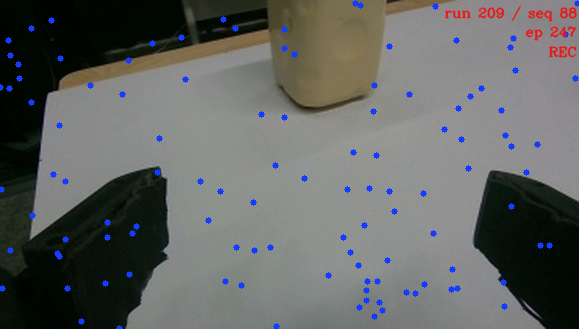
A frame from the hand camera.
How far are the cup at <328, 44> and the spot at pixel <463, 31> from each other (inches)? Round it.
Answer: 10 inches
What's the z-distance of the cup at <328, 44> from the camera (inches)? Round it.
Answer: 11 inches
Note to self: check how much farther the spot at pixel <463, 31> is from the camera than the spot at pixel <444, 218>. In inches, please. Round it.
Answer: 9 inches
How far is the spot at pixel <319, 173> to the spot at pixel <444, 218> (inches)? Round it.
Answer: 3 inches
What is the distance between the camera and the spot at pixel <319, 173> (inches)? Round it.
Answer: 10 inches
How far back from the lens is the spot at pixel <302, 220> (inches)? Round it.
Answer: 9 inches
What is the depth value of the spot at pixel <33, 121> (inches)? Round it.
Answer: 48 inches
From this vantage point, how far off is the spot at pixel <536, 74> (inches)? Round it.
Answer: 14 inches
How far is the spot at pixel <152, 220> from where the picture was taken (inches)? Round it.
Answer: 3 inches
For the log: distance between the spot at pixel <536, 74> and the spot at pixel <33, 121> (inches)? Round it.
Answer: 58 inches
